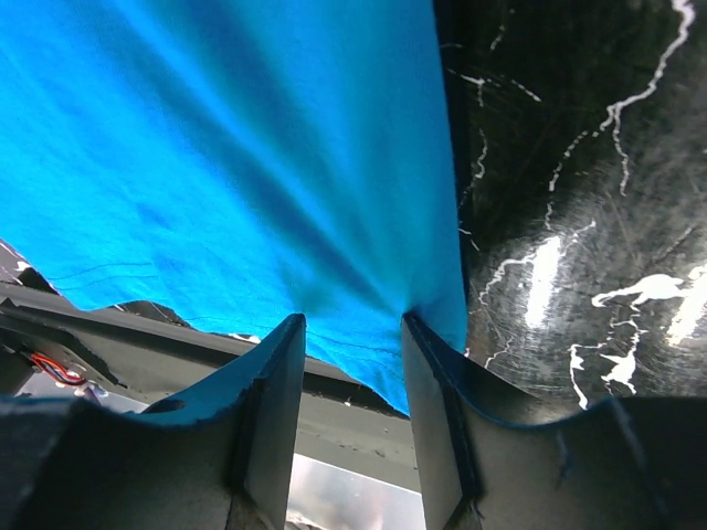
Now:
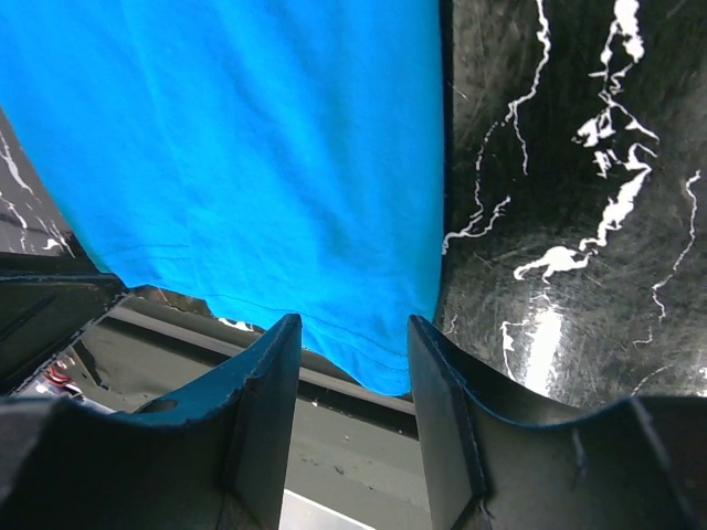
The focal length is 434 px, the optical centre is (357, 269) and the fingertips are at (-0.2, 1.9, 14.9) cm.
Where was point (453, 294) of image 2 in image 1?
[510, 318]
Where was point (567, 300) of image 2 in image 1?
[661, 327]
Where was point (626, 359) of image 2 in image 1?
out of view
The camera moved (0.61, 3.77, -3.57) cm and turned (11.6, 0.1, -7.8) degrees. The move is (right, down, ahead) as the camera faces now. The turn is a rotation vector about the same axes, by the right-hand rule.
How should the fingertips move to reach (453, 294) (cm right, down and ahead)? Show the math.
Match in image 1: (510, 318)
Lens distortion: small
Without the rotation = (510, 318) rotated by (-11.6, -0.1, 7.8) degrees = (502, 432)
Disparity in y = 432 - 294 = 138 px
Pixels from centre = 432 - 269 = 163 px
Depth = (focal length · move down - pixels from centre · move ahead) / disparity = (434 · 3.77 - 163 · (-3.57)) / 138 = (1636.18 - (-581.91)) / 138 = 2218.09 / 138 = 16.1 cm
Right of the camera = (x - centre x) · depth / focal length = (453 - 357) · 16.1 / 434 = 3.6 cm
Down from the camera = (y - centre y) · depth / focal length = (294 - 269) · 16.1 / 434 = 0.9 cm
Offset = (right, down, depth) - fingertips = (3.6, 0.9, 16.1) - (-0.2, 1.9, 14.9) = (3.8, -1.0, 1.2) cm
Between the fingers? no
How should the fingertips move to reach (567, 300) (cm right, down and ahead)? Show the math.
Match in image 1: (661, 327)
Lens distortion: small
Without the rotation = (661, 327) rotated by (-11.6, -0.1, 7.8) degrees = (661, 464)
Disparity in y = 464 - 300 = 164 px
Pixels from centre = 464 - 269 = 195 px
Depth = (focal length · move down - pixels from centre · move ahead) / disparity = (434 · 3.77 - 195 · (-3.57)) / 164 = (1636.18 - (-696.15)) / 164 = 2332.33 / 164 = 14.2 cm
Right of the camera = (x - centre x) · depth / focal length = (567 - 357) · 14.2 / 434 = 6.9 cm
Down from the camera = (y - centre y) · depth / focal length = (300 - 269) · 14.2 / 434 = 1.0 cm
Offset = (right, down, depth) - fingertips = (6.9, 1.0, 14.2) - (-0.2, 1.9, 14.9) = (7.1, -0.9, -0.7) cm
Between the fingers? no
